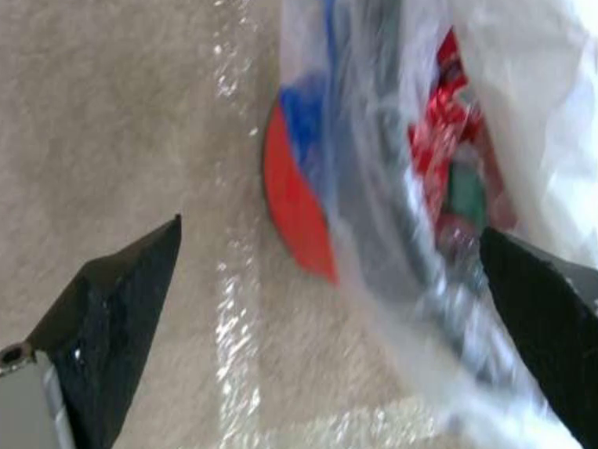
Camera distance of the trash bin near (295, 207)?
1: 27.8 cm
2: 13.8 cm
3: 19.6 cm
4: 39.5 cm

4

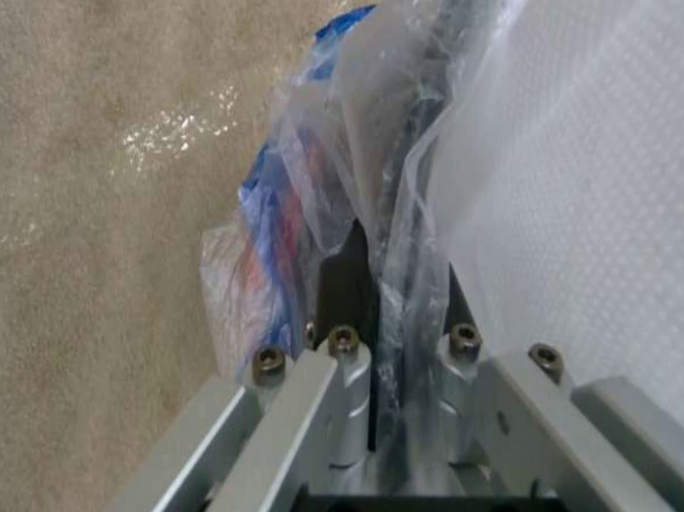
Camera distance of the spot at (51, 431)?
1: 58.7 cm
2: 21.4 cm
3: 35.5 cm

3

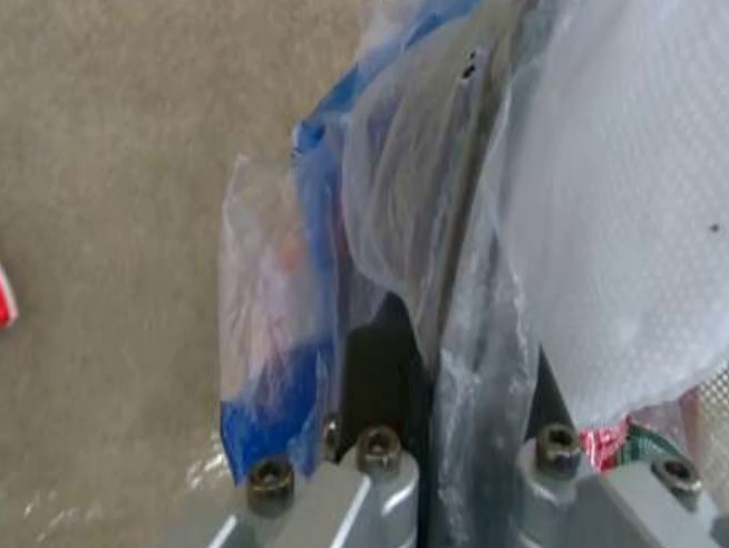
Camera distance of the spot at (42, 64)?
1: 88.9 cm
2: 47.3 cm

2

